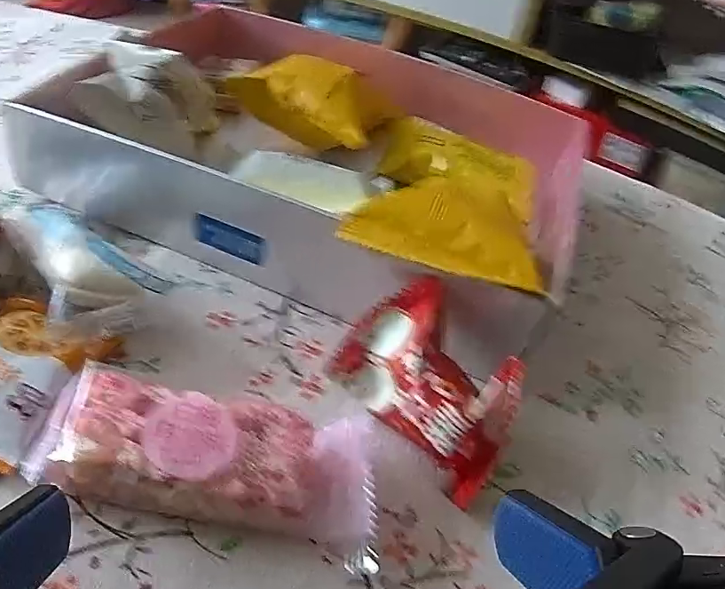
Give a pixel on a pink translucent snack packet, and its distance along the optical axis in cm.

(199, 450), 17.4 cm

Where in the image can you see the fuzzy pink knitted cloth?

Not in this picture

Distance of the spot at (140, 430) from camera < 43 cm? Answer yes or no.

Yes

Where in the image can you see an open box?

(145, 193)

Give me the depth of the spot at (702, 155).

Approximately 103.8 cm

